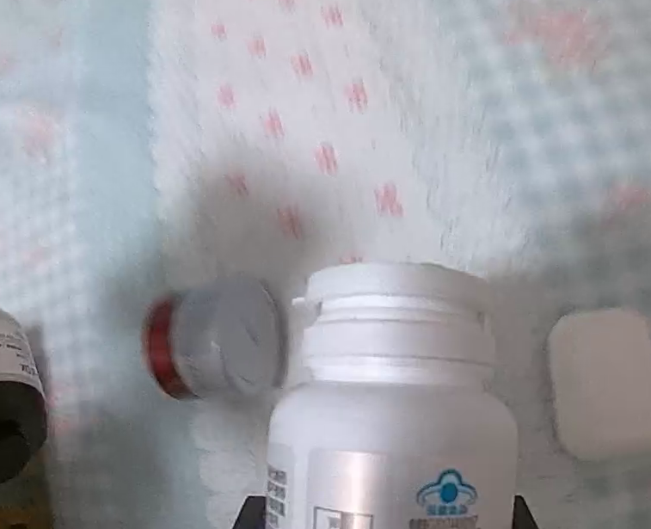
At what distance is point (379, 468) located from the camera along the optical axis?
76 mm

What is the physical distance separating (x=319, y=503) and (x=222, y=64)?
0.286m

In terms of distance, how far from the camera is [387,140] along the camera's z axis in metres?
0.249

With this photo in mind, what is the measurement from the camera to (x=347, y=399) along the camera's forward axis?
8.4 centimetres

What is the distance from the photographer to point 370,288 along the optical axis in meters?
0.088

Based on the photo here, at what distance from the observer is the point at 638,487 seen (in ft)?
0.547

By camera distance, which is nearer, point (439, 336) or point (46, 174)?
point (439, 336)

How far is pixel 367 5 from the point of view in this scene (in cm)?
27.7

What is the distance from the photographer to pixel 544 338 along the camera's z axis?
19.8 cm

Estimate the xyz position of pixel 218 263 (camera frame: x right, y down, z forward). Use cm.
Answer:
(-5.4, -0.1, 26.7)

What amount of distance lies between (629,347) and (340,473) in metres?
0.159

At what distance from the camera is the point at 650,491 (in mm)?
164

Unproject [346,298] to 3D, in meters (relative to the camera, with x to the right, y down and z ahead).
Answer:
(0.004, 0.006, 0.090)

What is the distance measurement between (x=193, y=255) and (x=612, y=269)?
0.664 feet

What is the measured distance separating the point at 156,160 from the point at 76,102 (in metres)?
0.118

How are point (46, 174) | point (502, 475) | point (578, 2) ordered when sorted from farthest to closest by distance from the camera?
point (46, 174), point (578, 2), point (502, 475)

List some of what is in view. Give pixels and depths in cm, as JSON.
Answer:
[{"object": "calcium bottle", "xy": [388, 528], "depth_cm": 7.3}]

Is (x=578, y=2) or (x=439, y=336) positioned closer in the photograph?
(x=439, y=336)
